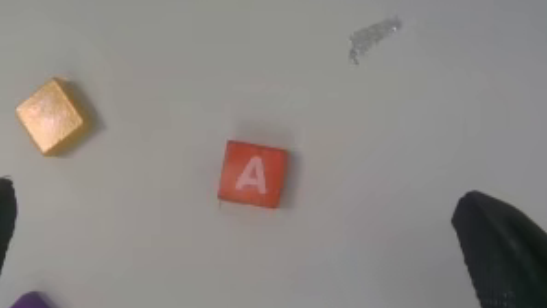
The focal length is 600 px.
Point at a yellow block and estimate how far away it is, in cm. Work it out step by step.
Pixel: (50, 115)
Endpoints: (34, 94), (70, 145)
Size in the image = √((70 - 34)² + (145 - 94)²) = 62 px
Physical size ≈ 3.3 cm
Depth = focal length · physical size / size in the image = 600 · 3.3 / 62 = 31.9 cm
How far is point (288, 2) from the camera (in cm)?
30.4
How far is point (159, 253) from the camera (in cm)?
32.4
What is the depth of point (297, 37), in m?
0.30
